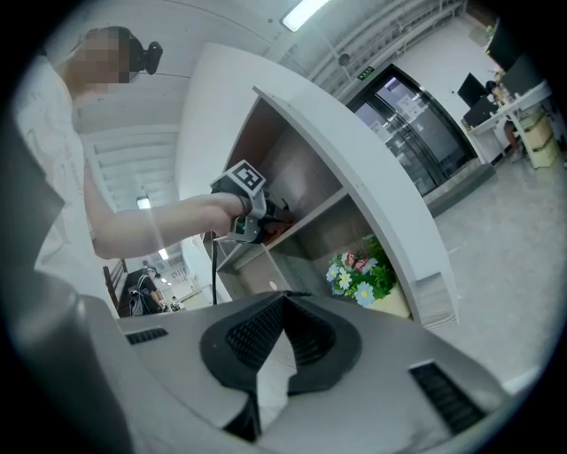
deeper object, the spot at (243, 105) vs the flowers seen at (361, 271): spot at (243, 105)
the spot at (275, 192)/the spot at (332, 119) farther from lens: spot at (275, 192)
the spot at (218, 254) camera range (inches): 33
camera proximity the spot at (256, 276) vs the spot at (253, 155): spot at (253, 155)
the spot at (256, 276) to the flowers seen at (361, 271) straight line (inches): 24
